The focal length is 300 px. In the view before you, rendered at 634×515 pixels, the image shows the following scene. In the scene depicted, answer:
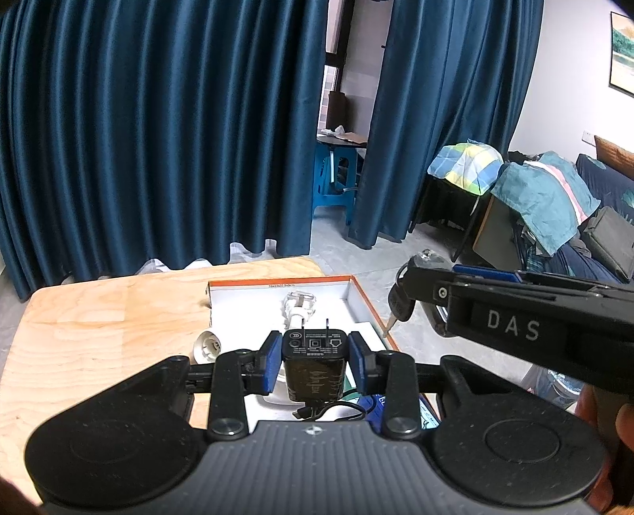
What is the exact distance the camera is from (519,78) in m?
1.16

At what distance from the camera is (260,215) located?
113.4cm

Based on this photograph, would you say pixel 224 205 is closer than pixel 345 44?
Yes

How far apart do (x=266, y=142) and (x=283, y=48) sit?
1.140ft

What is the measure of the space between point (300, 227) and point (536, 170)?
1.11 metres

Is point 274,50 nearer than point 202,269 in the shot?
No

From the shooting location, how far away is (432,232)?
1723mm

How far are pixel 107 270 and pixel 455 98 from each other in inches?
72.52

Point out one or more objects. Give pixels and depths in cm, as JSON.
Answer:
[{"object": "wooden table", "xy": [99, 317], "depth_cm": 35.7}, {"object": "black plug-in charger", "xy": [314, 367], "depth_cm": 13.3}, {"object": "white round socket", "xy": [208, 345], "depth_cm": 31.4}, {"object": "blue stool", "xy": [333, 178], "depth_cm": 140.8}]

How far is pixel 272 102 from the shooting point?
0.88 meters

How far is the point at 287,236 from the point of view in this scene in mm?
1177

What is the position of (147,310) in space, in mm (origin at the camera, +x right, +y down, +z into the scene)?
(-253, 60, 392)

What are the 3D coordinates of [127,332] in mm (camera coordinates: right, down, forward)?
(-264, 86, 348)

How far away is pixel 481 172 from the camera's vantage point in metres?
1.23

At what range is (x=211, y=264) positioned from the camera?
44.01 inches

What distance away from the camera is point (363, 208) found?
1.34m

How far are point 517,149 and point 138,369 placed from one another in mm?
2246

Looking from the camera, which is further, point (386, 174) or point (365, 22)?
point (365, 22)
